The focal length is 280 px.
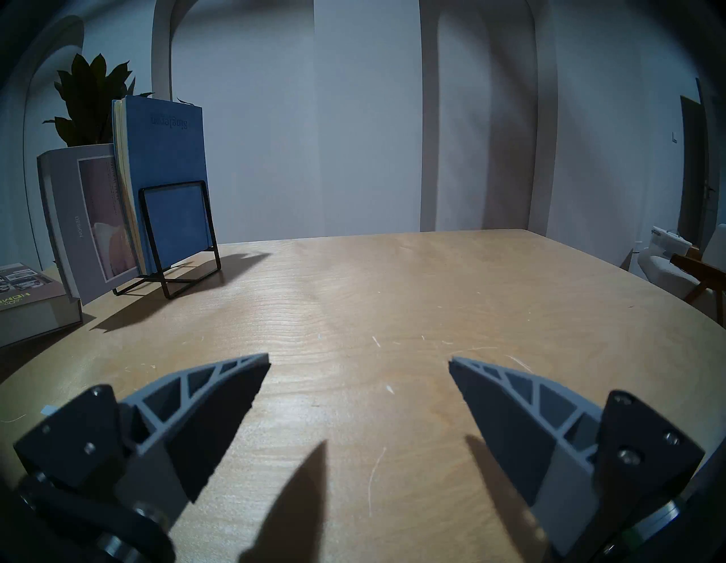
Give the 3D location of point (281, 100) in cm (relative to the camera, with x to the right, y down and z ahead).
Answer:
(-40.2, -93.7, 132.7)

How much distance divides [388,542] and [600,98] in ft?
7.187

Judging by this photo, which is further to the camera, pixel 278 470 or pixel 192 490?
pixel 278 470

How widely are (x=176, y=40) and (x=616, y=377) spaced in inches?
80.25

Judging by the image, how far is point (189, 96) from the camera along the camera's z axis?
126.6 centimetres

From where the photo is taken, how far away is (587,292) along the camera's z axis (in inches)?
12.29

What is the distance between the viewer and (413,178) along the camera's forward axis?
1367 millimetres

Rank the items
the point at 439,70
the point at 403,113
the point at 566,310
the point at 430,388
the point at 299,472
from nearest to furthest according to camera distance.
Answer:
the point at 299,472 → the point at 430,388 → the point at 566,310 → the point at 403,113 → the point at 439,70

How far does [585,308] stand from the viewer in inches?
10.90

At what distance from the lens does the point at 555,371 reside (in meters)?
0.193

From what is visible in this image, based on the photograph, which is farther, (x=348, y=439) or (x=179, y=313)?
(x=179, y=313)

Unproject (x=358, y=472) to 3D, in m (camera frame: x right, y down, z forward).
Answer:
(0.000, 0.098, 0.134)

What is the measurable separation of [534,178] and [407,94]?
37.70 inches

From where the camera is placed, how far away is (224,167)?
1419mm

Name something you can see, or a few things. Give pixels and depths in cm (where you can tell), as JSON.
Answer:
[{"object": "thin blue book", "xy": [168, 166], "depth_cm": 32.2}, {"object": "lavender-grey book", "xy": [78, 220]}]

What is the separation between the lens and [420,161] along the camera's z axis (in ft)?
4.386

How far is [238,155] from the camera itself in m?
1.404

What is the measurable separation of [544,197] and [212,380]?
1.912 meters
